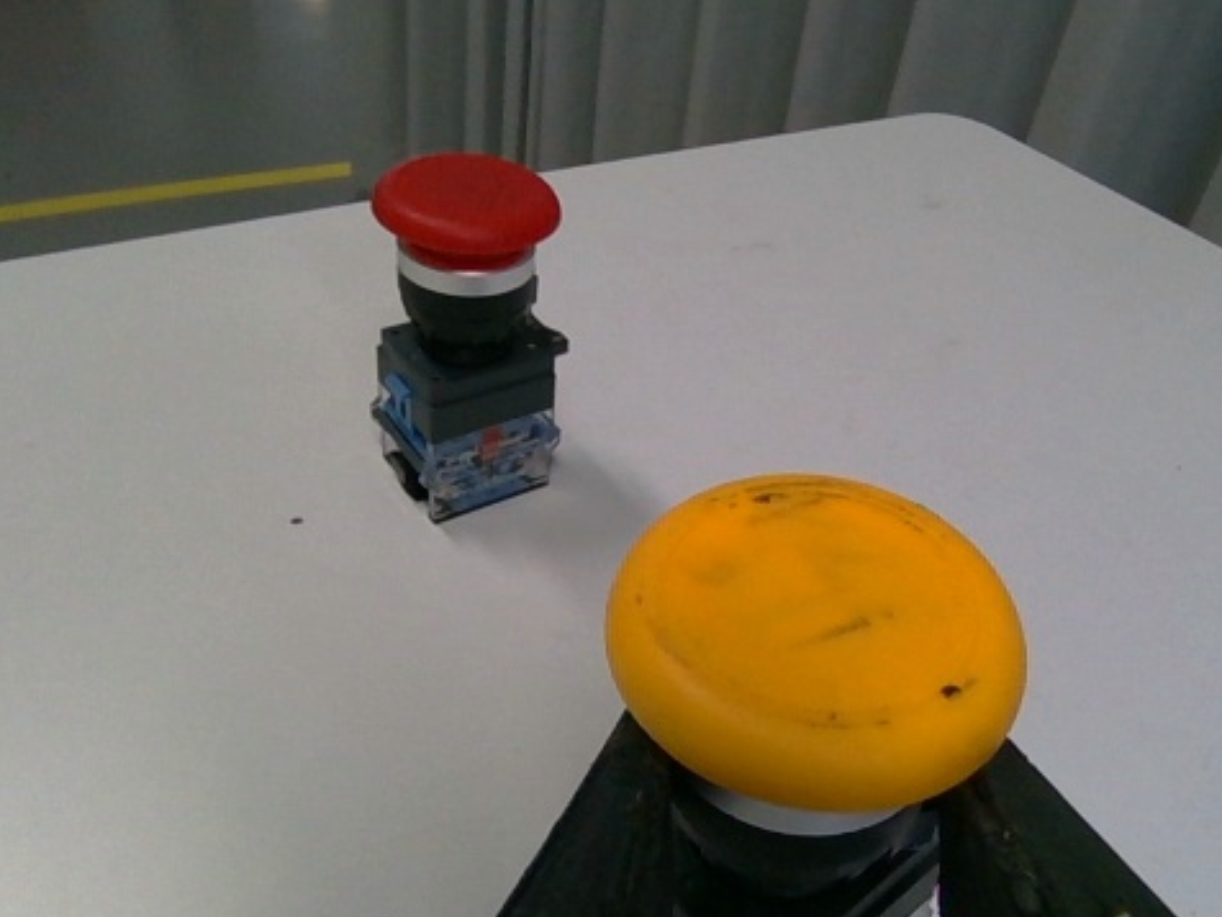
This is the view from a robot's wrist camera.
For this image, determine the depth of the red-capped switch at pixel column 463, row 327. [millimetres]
224 millimetres from the camera.

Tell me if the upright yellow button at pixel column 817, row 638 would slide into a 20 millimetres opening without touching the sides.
no

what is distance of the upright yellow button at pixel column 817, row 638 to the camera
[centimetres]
I'd say 8.4 centimetres.

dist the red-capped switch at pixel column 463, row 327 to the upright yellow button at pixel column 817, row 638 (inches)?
6.3 inches or so.

